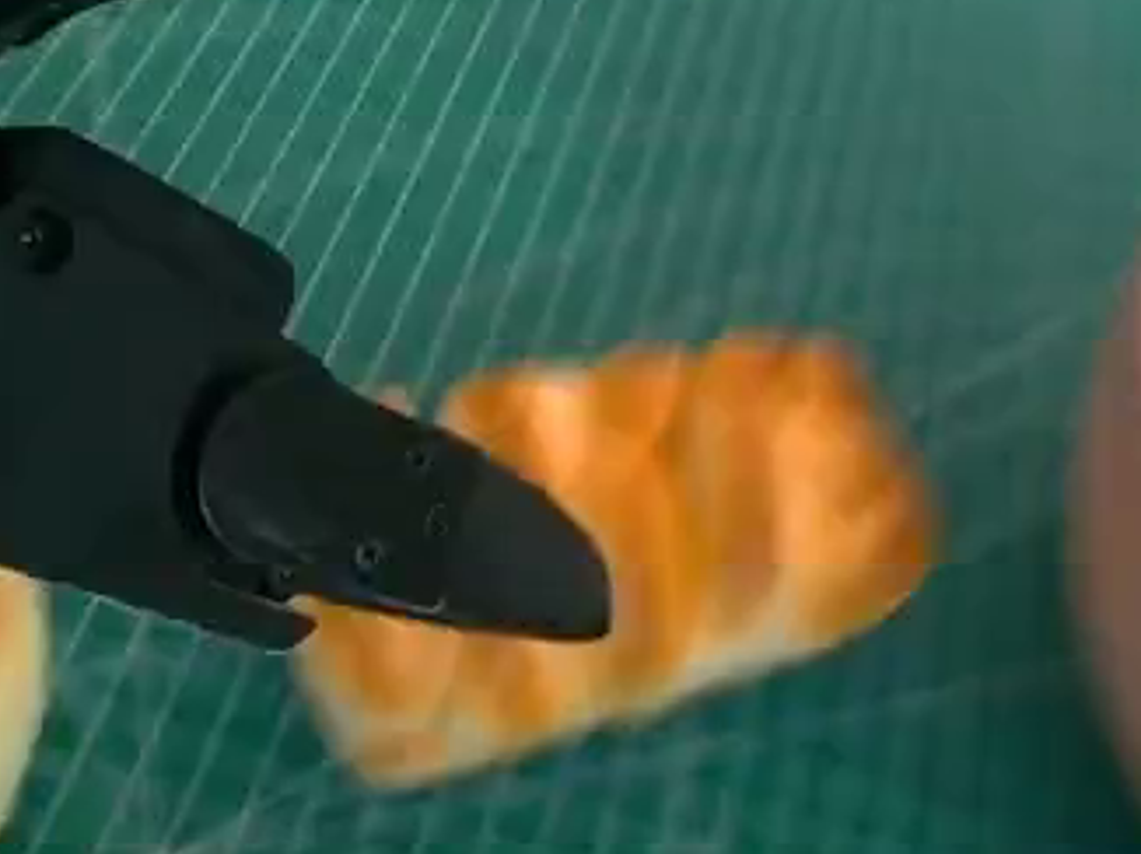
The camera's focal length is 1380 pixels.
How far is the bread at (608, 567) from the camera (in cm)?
21.8
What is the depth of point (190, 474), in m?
0.090
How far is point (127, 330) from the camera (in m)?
0.087
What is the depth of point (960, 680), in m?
0.260
